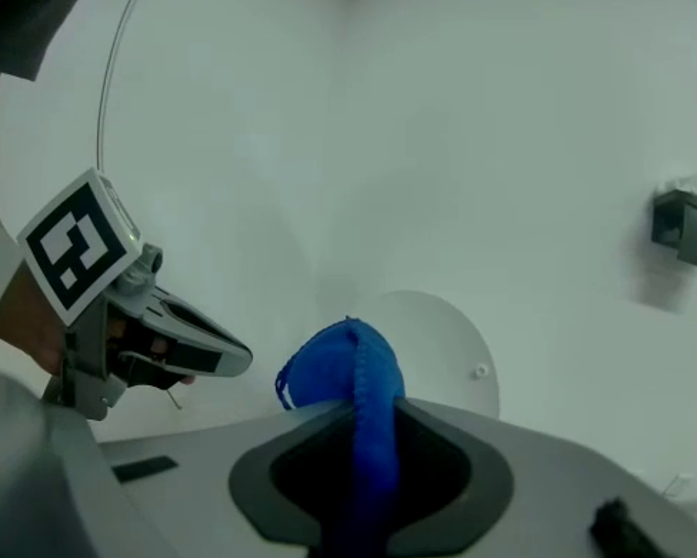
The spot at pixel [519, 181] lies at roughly 39.8 centimeters from the camera.
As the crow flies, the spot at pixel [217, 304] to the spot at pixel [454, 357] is 67.2 centimeters.
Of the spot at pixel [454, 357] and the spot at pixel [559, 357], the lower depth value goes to the spot at pixel [454, 357].
